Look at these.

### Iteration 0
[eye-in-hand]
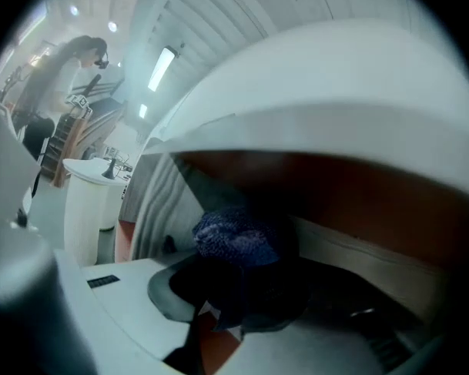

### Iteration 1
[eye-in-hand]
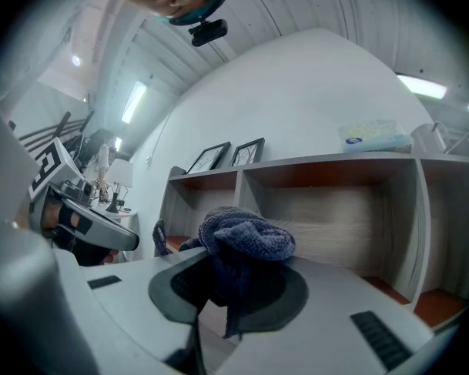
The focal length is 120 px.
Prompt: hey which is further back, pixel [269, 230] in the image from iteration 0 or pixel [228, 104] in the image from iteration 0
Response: That's pixel [228, 104] in the image from iteration 0.

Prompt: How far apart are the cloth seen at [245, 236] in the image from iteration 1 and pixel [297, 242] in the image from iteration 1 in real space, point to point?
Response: Approximately 9.5 in.

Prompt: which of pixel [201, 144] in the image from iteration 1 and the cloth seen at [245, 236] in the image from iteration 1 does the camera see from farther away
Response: It would be pixel [201, 144] in the image from iteration 1.

